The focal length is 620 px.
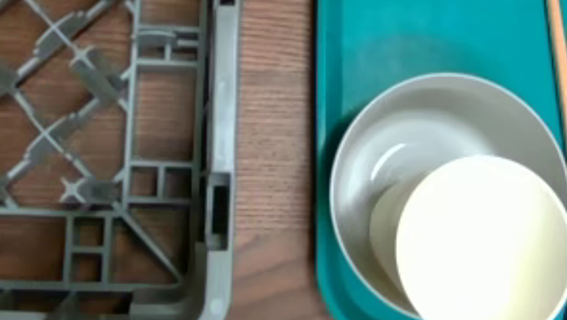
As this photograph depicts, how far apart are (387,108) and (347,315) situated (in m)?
0.108

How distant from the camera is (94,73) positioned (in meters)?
0.251

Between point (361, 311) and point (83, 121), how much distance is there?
0.578 feet

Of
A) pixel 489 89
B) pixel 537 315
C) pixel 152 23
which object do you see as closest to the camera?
pixel 537 315

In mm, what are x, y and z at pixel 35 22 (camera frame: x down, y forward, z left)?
(-75, 327, 134)

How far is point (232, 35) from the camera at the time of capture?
0.240 m

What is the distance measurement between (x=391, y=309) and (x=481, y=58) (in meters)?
0.150

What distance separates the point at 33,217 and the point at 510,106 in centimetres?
24.8

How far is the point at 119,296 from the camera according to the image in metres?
0.319

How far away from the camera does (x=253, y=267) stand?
33.7 cm

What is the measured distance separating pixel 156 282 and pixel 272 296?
0.062 meters

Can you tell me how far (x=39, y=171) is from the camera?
0.321m

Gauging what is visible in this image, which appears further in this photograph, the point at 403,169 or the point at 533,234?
the point at 403,169

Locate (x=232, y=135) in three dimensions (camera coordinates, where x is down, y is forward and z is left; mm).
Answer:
(-10, 238, 19)

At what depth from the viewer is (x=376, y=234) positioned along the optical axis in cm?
31.3

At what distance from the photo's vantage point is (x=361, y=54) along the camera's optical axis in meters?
0.349

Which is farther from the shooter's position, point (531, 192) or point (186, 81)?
point (186, 81)

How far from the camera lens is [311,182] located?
1.128 ft

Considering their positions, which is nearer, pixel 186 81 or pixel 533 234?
pixel 533 234

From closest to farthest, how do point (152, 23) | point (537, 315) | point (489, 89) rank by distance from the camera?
point (537, 315), point (489, 89), point (152, 23)

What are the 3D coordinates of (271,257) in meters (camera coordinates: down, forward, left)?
(0.051, 0.339, 0.007)

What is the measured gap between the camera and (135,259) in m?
0.324
